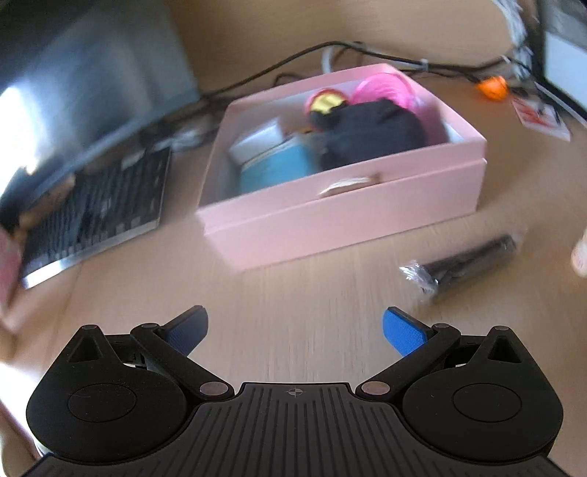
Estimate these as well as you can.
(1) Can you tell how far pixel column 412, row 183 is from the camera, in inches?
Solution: about 6.3 in
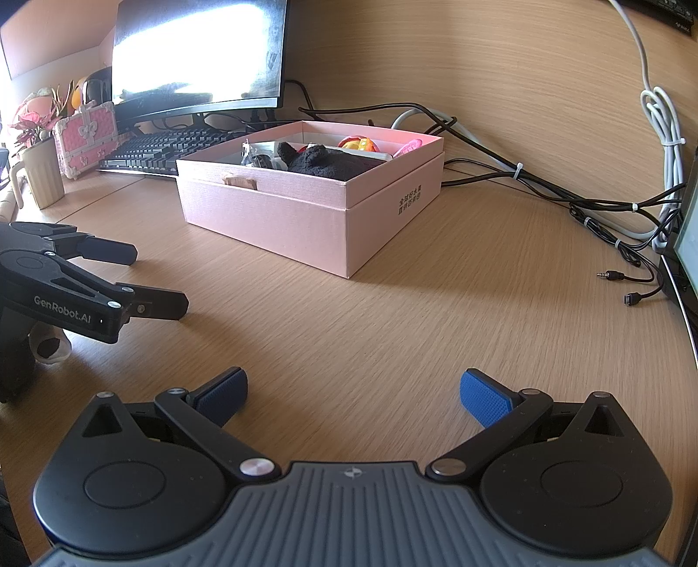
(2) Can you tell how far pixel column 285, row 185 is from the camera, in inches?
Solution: about 7.9 in
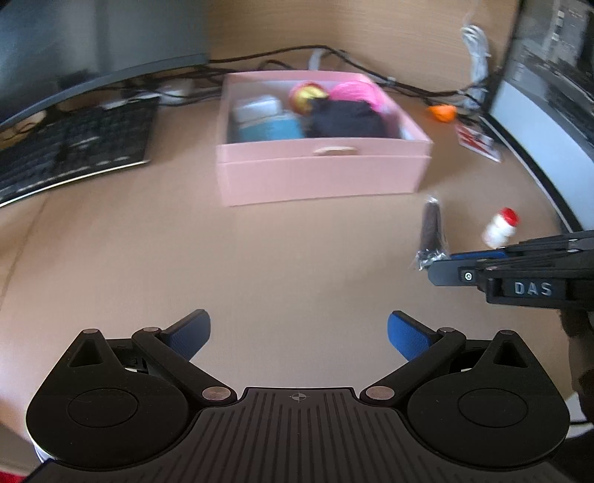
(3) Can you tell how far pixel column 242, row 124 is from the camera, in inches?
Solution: about 11.0 in
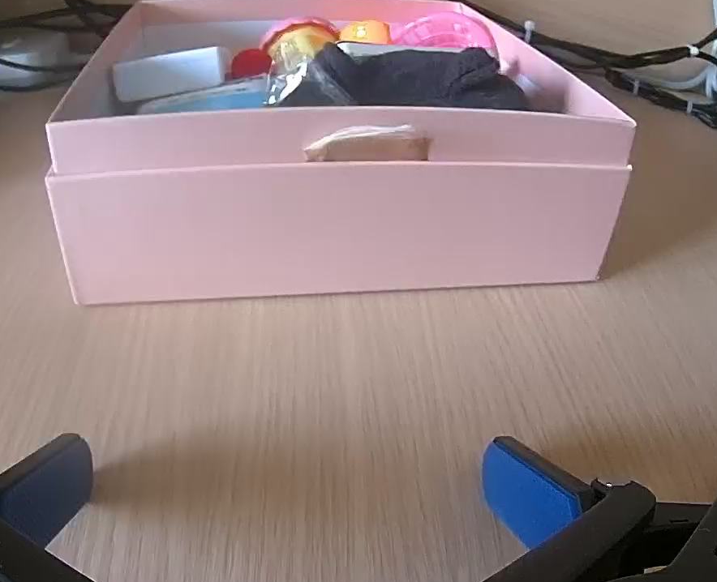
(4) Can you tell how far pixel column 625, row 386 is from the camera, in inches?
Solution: about 7.4 in
